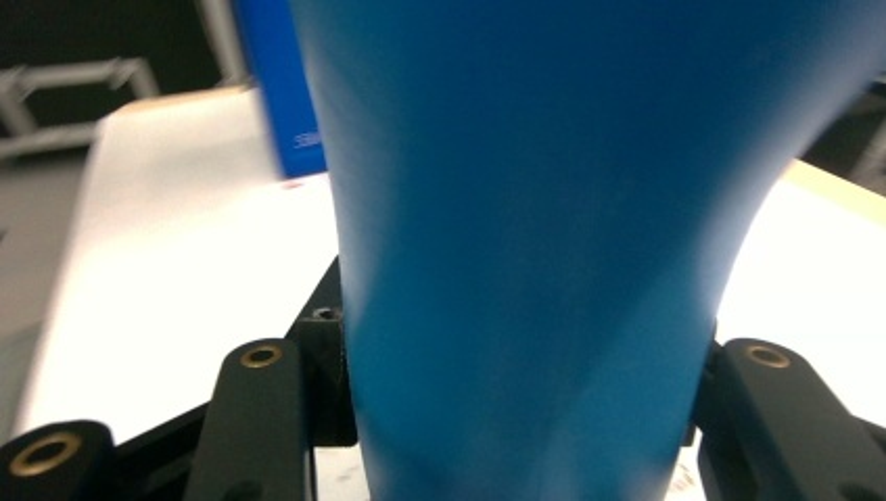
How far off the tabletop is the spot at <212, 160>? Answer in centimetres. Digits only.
0.0
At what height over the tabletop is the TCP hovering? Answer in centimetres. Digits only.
10.6
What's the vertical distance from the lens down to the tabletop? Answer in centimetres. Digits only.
18.2
